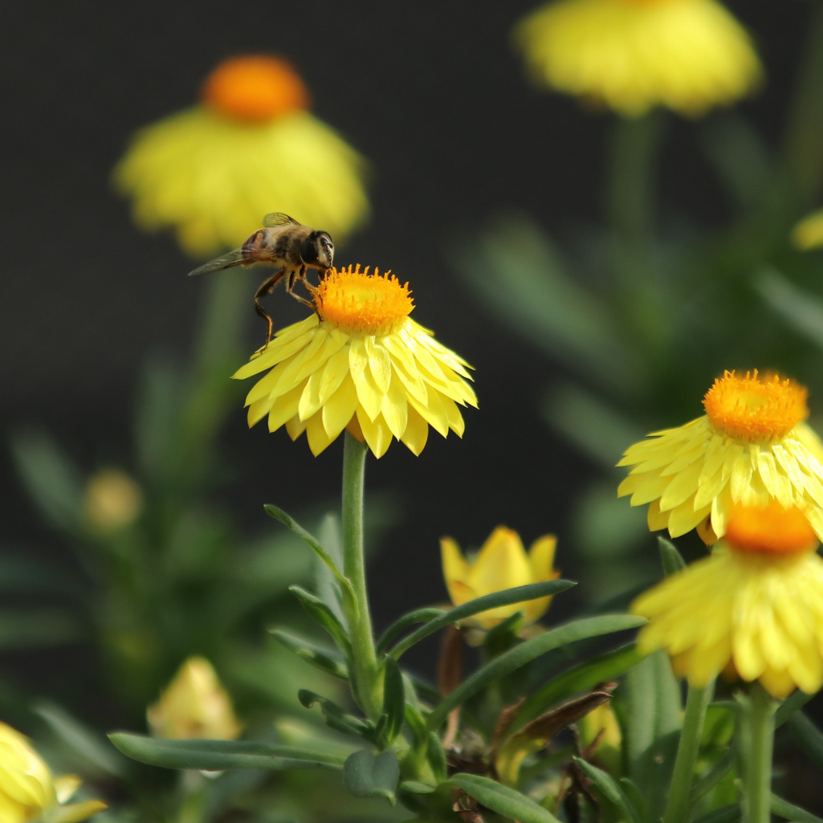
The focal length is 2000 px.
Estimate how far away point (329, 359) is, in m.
0.204
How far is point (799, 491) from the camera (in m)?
0.205
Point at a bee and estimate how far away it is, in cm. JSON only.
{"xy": [281, 254], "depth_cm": 23.3}
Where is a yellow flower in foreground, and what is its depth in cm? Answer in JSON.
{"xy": [763, 609], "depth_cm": 18.2}
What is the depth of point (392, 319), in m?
0.206
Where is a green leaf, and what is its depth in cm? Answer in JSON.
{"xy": [219, 754], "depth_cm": 20.7}
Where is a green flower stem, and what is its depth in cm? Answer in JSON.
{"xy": [359, 578], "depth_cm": 20.6}
